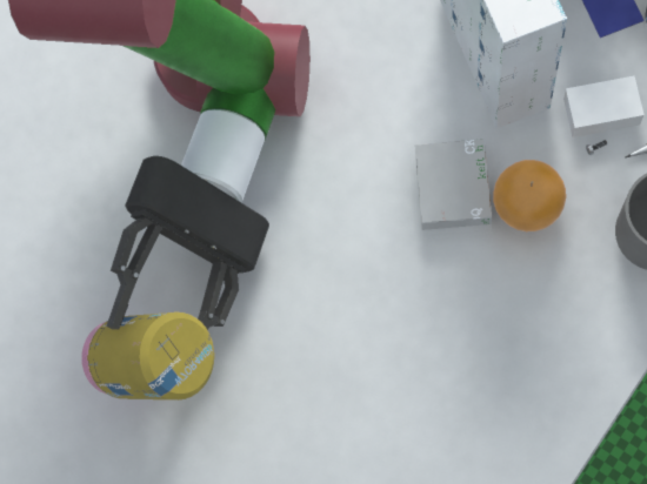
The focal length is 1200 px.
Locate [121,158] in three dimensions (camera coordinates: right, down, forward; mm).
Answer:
(-217, -90, 1305)

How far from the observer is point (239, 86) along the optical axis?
1.180m

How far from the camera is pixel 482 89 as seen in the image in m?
1.258

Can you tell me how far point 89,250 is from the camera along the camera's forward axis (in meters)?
1.281

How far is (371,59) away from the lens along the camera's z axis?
130.4 centimetres

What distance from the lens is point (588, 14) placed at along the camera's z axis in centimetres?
128.9

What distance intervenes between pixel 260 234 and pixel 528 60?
0.317 metres

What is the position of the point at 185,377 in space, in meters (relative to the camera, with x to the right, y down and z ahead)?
(-0.126, 0.124, 1.103)

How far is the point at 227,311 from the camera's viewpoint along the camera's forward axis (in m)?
1.204

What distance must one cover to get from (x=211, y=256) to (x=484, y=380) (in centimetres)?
29.9

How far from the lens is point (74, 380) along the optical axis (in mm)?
1245

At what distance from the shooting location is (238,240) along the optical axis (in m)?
1.200
